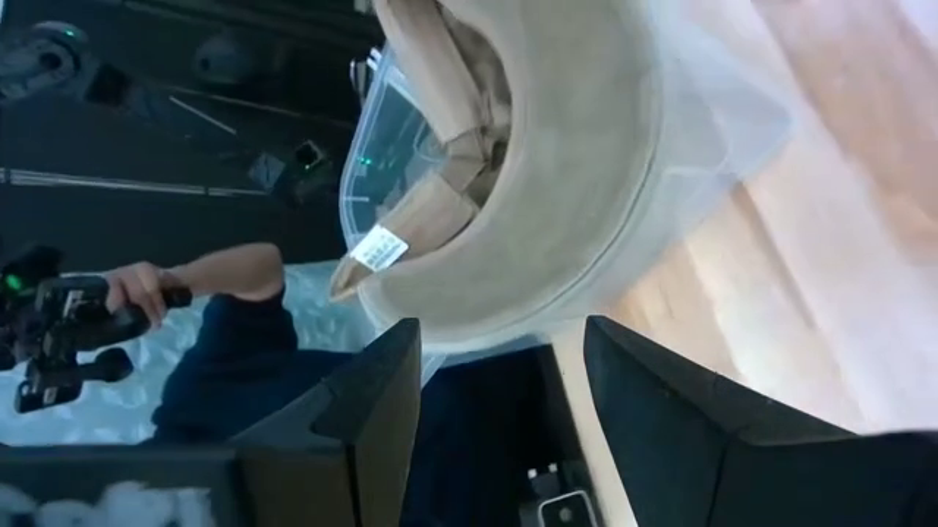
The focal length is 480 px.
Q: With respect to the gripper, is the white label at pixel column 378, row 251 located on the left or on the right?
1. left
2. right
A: 1
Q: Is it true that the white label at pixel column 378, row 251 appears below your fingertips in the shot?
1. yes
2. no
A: 2
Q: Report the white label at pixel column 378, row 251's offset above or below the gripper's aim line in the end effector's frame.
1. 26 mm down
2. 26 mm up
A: 1
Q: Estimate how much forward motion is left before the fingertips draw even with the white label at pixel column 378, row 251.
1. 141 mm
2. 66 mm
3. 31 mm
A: 1
